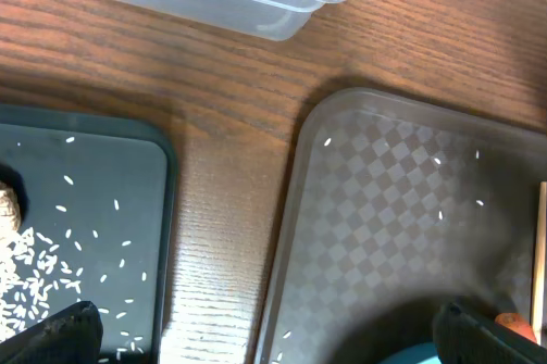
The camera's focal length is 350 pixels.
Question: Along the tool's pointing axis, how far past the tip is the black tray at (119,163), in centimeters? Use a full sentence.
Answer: The gripper's remaining advance to be level with the black tray at (119,163) is 16.2 cm.

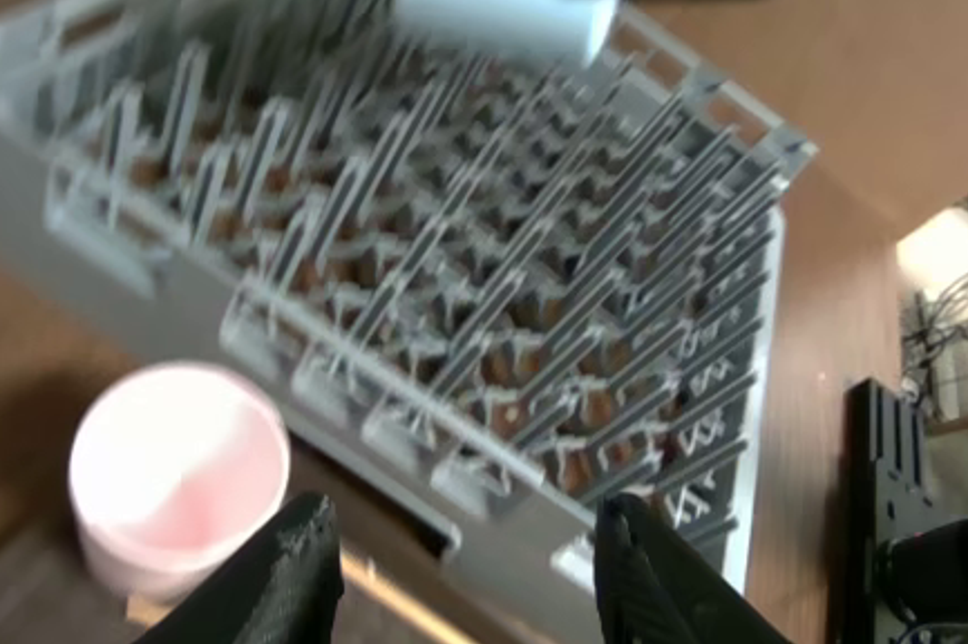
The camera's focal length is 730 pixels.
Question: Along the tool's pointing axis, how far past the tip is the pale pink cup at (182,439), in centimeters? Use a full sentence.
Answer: The gripper's remaining advance to be level with the pale pink cup at (182,439) is 17.6 cm.

